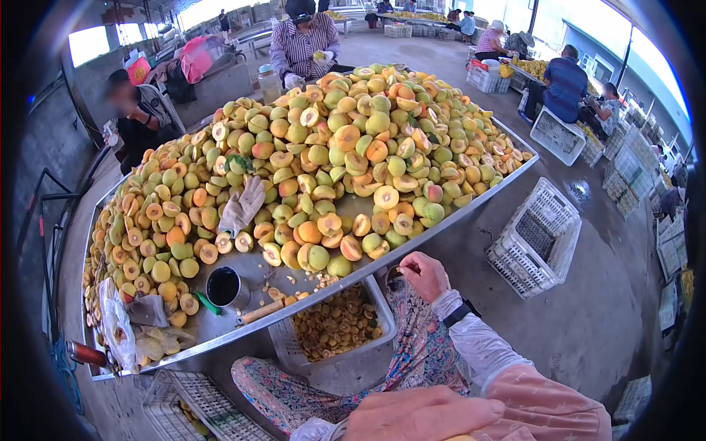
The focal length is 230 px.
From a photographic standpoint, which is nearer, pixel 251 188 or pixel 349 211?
pixel 251 188

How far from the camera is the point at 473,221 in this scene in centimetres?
103.3

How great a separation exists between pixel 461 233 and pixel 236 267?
0.96 m

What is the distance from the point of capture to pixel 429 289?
40.5 cm

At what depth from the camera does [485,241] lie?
977 millimetres

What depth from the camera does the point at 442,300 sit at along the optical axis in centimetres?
39.0

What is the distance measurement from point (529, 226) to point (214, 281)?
1.44 metres

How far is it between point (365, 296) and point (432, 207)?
1.454 feet

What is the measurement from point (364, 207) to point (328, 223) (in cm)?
17.3

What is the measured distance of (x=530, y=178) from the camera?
119.7 centimetres

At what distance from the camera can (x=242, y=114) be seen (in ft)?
2.00

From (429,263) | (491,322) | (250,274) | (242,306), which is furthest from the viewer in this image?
(491,322)

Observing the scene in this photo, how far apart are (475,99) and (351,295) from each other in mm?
2288

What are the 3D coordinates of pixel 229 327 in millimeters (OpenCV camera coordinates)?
(-331, 281, 460)

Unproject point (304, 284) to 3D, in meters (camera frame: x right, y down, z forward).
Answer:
(-0.133, 0.167, 0.535)

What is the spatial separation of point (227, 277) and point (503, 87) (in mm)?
2907

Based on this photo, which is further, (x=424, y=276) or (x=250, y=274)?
(x=250, y=274)

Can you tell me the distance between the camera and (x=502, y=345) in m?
0.29

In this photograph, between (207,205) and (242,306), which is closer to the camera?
(242,306)

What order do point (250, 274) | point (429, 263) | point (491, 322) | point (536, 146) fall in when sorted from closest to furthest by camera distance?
point (429, 263) → point (250, 274) → point (491, 322) → point (536, 146)

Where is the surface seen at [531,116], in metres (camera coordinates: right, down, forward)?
(1.699, -0.992, 1.561)

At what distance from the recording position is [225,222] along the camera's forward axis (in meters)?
0.55

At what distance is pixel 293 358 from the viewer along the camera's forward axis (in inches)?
23.44
